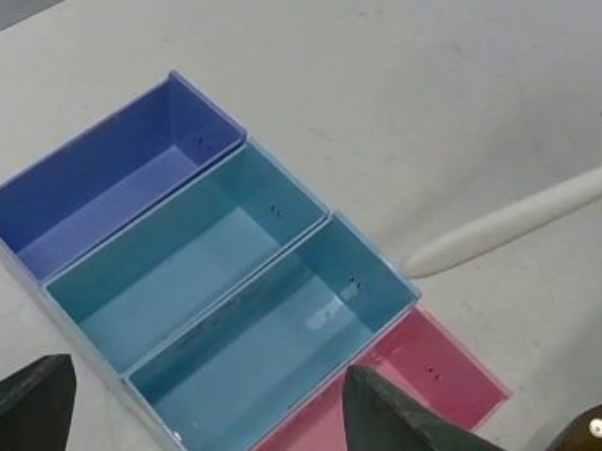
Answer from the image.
How far does the white toothbrush located at [510, 223] sit to either side of the jaws in cm? Leave out the unit. Use signs: + is right.
=> 11.0
